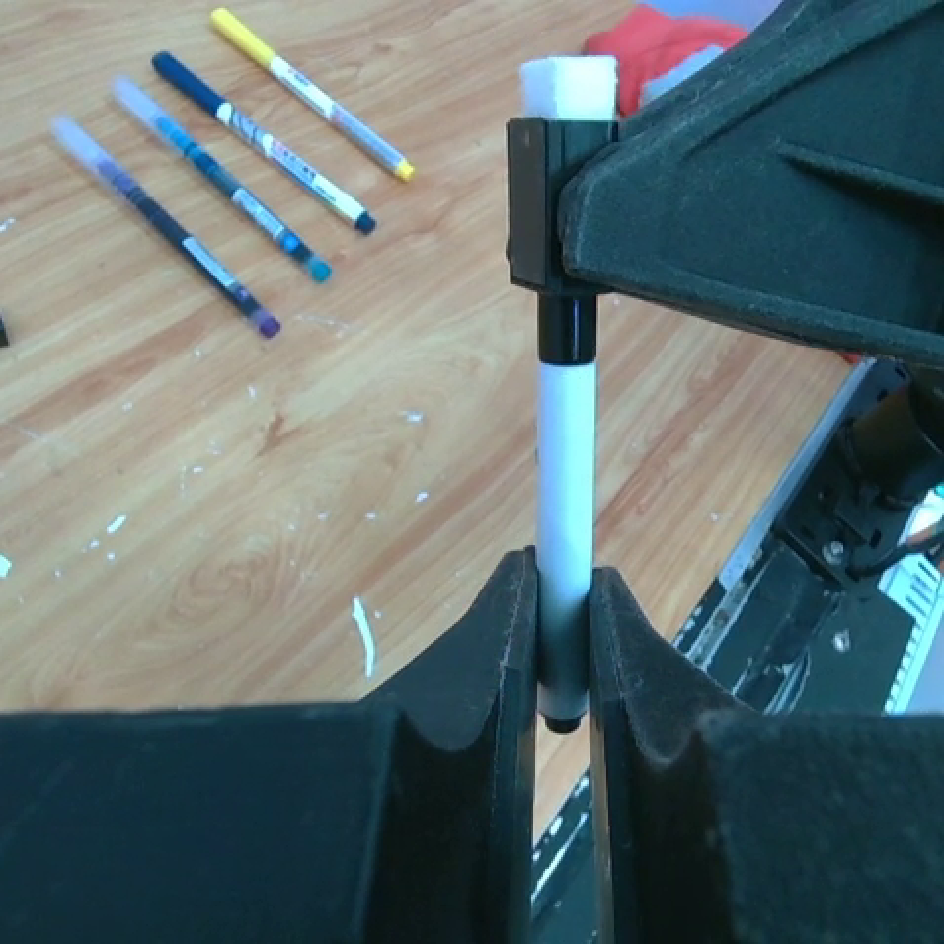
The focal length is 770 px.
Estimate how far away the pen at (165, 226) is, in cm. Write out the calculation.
Physical size: about 15.1 cm
Endpoints: (54, 121), (277, 331)
Apparent size = sqrt((277 - 54)^2 + (331 - 121)^2) = 306 px
Distance = focal length * physical size / apparent size = 770 * 15.1 / 306 = 38.0 cm
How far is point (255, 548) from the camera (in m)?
0.320
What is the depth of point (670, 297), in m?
0.106
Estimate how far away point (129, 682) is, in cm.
28.0
